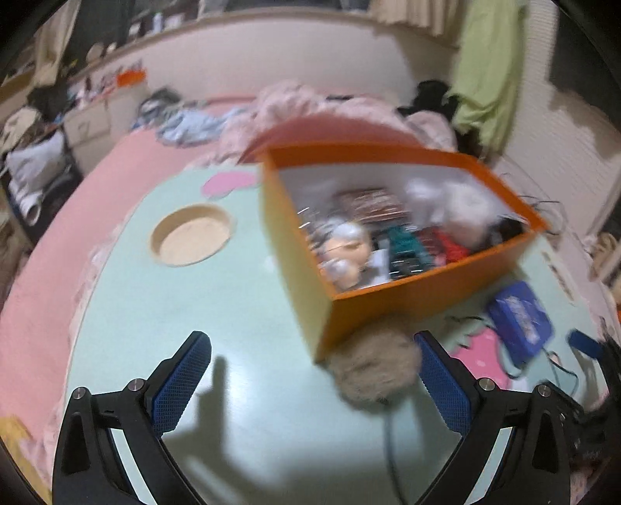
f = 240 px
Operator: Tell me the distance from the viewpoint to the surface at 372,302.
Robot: 3.6 inches
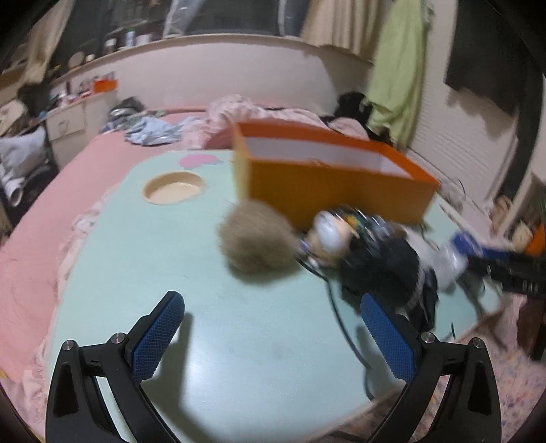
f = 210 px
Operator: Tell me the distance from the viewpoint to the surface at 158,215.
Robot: 6.9 inches
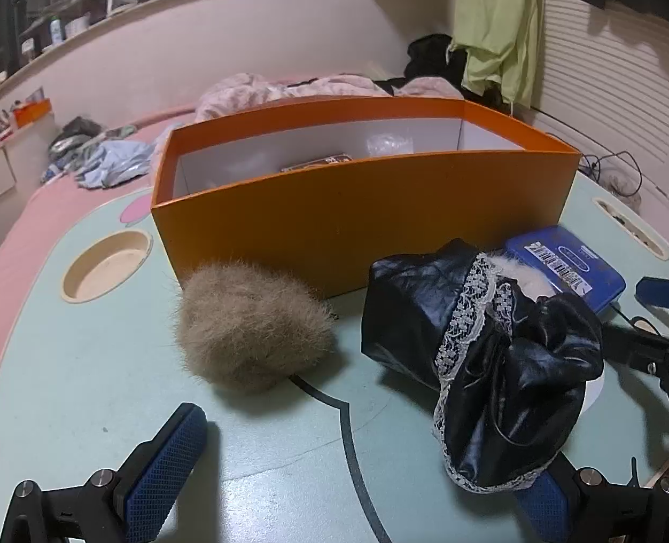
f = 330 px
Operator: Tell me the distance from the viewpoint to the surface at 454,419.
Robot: 2.6 inches
